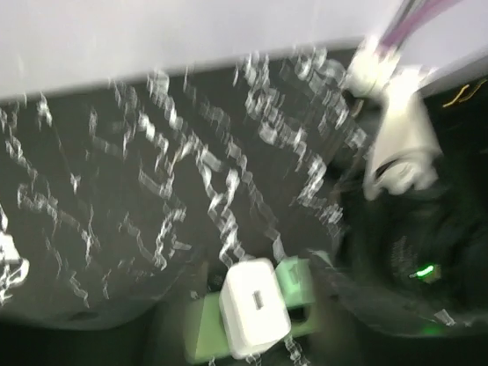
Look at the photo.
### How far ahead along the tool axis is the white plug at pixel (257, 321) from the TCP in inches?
0.3 inches

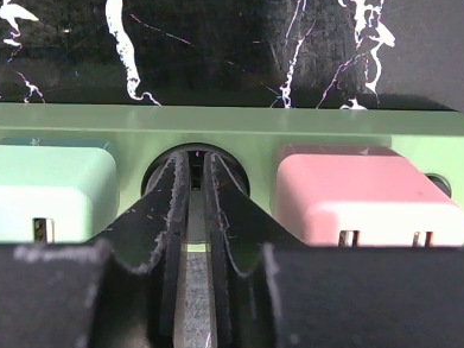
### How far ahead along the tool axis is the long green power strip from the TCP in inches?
0.3 inches

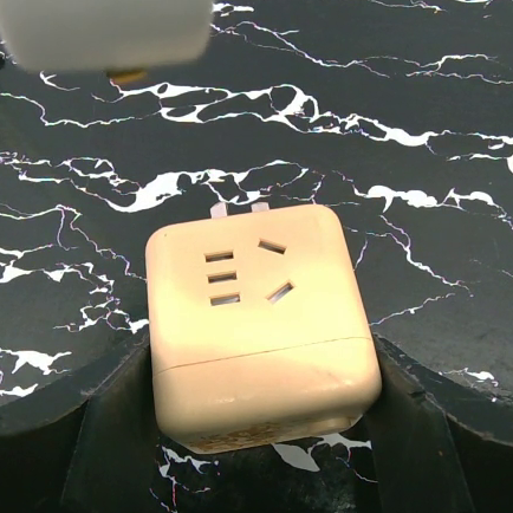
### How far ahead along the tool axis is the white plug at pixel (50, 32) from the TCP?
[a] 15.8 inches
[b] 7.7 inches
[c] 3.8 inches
[b]

